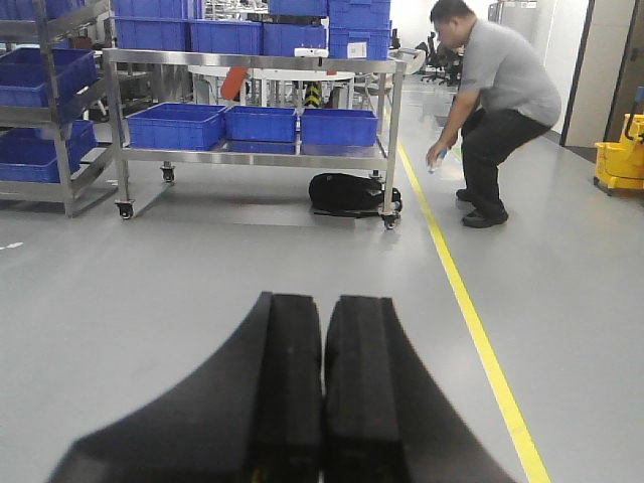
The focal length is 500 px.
* **spatial distance pixel (518, 313) to pixel (285, 199) (metres):** 1.5
* **distance pixel (376, 235) to pixel (462, 383) (metres):** 1.1
* **pixel (502, 437) z distance from camera (metres):** 1.4
* **estimated depth of pixel (483, 380) (metres):** 1.6
* **depth to pixel (72, 73) (metres):** 2.5
